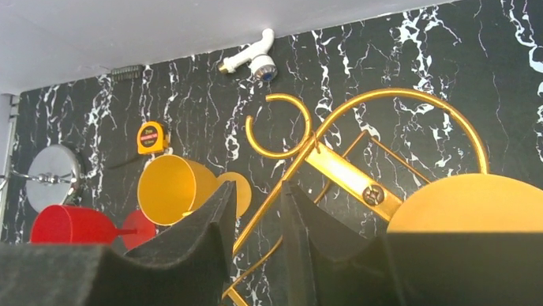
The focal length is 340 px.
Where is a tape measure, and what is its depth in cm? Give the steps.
Position in the image: (151, 136)
Opposite edges: (150, 122), (154, 152)
Size in pixels = sqrt((154 - 150)^2 + (152 - 122)^2) = 30 px
Actual size: about 5.6 cm
Distance from the camera = focal length * actual size / size in pixels = 340 * 5.6 / 30 = 63.5 cm
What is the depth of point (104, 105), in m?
0.70
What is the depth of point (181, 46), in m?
0.61
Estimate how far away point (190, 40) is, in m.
0.60
